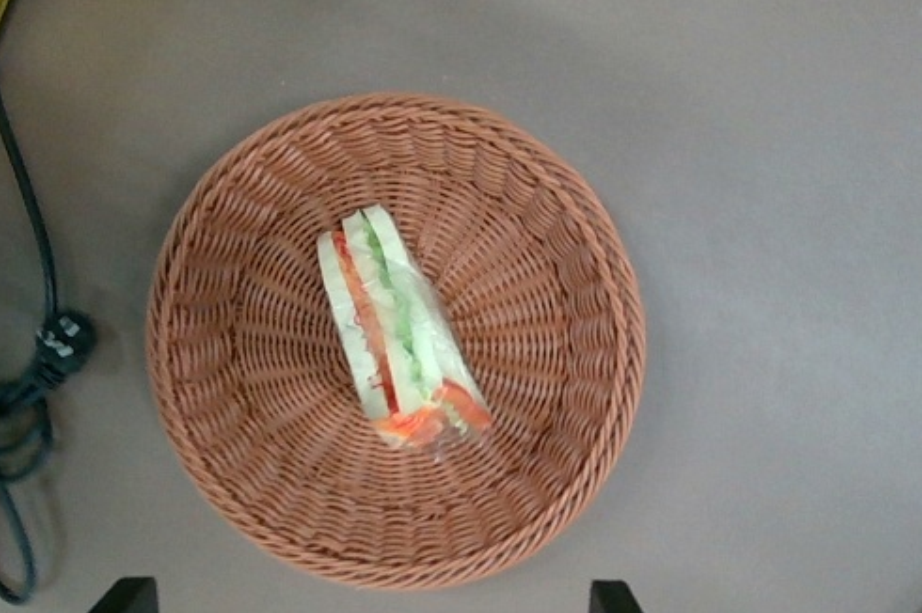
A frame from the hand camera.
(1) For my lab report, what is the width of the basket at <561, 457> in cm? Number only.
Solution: 29.3
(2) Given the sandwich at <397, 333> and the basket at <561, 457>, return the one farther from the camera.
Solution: basket
